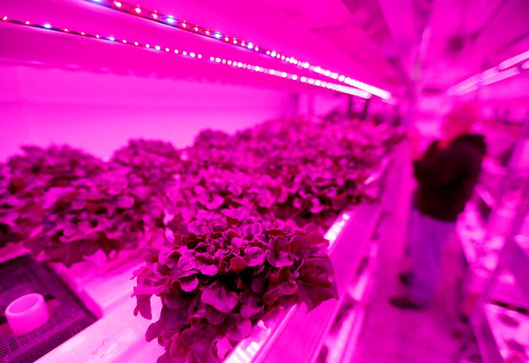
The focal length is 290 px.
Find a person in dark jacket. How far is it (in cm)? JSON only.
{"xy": [440, 199], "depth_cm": 234.3}
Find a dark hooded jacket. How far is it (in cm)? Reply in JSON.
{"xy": [448, 176], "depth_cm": 216.7}
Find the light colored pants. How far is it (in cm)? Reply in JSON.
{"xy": [426, 254], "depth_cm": 250.3}
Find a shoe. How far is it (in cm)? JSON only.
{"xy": [404, 303], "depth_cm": 260.0}
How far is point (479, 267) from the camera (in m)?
2.40
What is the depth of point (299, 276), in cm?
99.1
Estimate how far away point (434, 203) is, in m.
2.38
